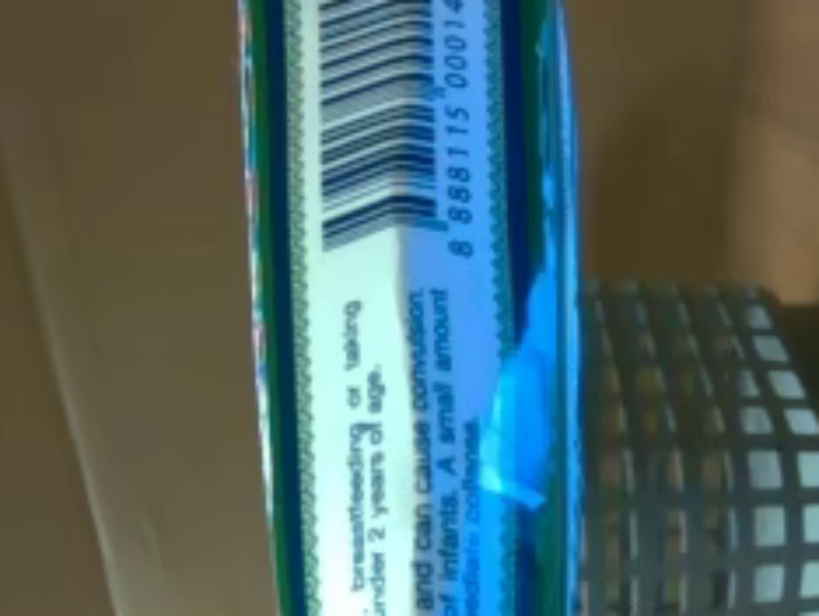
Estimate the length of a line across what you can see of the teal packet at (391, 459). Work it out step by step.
Physical span: about 1.9 cm
Edges: (266, 462), (578, 455)
Apparent span = sqrt((578 - 266)^2 + (462 - 455)^2) = 312 px
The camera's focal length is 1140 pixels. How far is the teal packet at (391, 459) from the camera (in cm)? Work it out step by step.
Depth = focal length * physical span / apparent span = 1140 * 1.9 / 312 = 6.9 cm
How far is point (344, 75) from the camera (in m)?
0.069
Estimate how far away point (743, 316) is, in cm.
60.1
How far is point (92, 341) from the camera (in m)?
1.061
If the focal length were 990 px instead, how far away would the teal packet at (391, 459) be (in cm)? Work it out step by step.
Depth = focal length * physical span / apparent span = 990 * 1.9 / 312 = 6.0 cm
